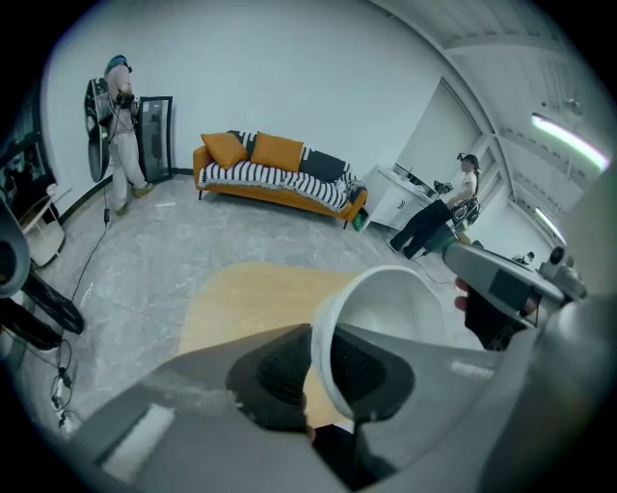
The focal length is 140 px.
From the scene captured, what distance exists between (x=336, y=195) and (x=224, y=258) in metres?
1.148

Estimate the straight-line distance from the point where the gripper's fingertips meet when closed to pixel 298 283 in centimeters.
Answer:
38.6

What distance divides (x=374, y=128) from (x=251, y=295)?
2.056 metres

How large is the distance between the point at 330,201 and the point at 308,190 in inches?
9.13

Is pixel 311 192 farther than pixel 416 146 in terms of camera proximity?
No

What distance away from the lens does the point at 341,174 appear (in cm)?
167.5

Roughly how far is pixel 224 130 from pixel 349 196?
161.4cm

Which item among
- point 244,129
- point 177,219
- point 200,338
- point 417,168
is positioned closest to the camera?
point 200,338

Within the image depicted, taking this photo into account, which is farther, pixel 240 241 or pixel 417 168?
pixel 417 168

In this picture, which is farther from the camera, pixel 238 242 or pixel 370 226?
pixel 370 226

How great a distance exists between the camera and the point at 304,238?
135.2cm

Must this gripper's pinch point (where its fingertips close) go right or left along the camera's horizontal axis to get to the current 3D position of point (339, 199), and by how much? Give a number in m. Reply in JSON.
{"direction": "right", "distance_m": 0.265}

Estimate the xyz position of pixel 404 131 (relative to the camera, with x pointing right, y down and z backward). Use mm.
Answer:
(1154, -1502, -1337)

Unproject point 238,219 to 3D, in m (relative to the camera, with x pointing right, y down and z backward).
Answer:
(-0.673, -0.291, -1.232)

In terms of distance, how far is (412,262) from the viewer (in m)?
1.794

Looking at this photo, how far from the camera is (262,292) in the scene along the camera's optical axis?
0.423m

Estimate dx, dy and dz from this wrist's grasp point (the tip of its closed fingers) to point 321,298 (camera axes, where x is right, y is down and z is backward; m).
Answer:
(0.023, 0.110, -0.368)

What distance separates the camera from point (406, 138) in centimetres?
139.7

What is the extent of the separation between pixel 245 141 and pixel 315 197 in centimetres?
105.4

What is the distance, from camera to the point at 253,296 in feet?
1.325

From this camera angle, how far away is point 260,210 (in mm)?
1417

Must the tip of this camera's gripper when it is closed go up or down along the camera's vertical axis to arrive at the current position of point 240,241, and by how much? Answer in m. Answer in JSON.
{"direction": "up", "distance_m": 0.129}

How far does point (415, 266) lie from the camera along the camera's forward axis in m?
1.759

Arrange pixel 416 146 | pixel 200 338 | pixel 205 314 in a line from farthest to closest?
pixel 416 146 → pixel 205 314 → pixel 200 338

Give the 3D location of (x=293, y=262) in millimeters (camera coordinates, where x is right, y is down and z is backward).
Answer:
(-145, 91, -1118)

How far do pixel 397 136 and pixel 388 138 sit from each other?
143 mm

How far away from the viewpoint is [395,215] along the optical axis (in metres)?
1.779
